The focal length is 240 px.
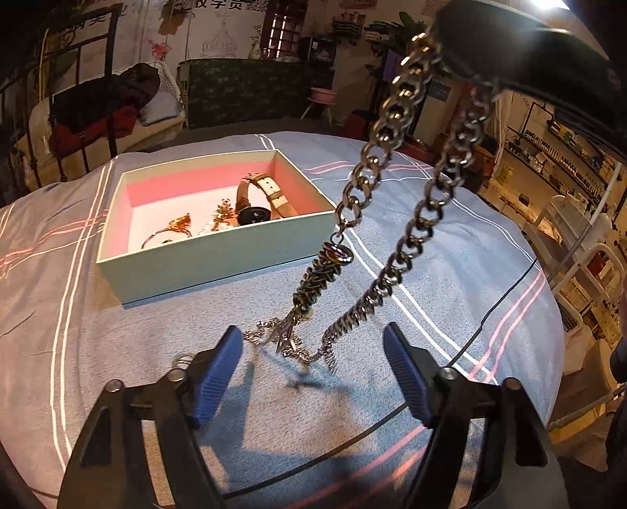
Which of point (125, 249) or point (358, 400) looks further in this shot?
point (125, 249)

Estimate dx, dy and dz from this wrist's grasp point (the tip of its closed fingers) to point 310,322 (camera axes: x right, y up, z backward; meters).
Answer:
(-0.001, -0.009, -0.044)

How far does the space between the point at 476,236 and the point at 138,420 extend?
414 mm

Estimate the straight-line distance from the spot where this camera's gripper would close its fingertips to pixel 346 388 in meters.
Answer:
0.052

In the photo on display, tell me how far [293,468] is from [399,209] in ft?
1.088

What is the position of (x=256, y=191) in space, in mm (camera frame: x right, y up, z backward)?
(-72, 92, -290)

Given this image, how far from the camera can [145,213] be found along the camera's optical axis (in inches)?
8.89

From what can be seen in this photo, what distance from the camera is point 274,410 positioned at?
123mm

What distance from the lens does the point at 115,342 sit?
125 millimetres

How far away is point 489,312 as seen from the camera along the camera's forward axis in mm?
200

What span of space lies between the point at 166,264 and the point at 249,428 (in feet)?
0.401

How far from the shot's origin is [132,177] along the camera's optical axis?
0.668 ft

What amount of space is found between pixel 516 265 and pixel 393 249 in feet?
0.737

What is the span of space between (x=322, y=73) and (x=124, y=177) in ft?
10.525

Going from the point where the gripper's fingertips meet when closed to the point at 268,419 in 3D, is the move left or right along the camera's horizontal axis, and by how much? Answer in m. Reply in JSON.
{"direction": "left", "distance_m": 0.026}

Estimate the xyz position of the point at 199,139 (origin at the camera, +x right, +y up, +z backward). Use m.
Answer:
(-0.976, 1.062, -1.695)

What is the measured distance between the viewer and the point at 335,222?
0.208m

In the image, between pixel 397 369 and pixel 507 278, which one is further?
pixel 507 278

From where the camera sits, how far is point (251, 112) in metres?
2.170

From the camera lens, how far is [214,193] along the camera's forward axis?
272 mm

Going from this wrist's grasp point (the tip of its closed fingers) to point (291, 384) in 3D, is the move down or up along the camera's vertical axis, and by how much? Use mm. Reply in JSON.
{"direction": "down", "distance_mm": 41}

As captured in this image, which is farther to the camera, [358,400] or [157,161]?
[157,161]

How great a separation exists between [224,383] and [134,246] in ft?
0.628

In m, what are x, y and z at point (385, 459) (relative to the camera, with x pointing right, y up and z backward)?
(0.043, -0.116, -0.103)

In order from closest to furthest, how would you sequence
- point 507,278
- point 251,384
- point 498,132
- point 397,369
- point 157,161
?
1. point 397,369
2. point 251,384
3. point 507,278
4. point 157,161
5. point 498,132

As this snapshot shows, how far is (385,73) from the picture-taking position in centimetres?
130.1

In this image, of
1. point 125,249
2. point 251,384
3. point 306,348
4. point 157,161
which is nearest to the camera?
point 251,384
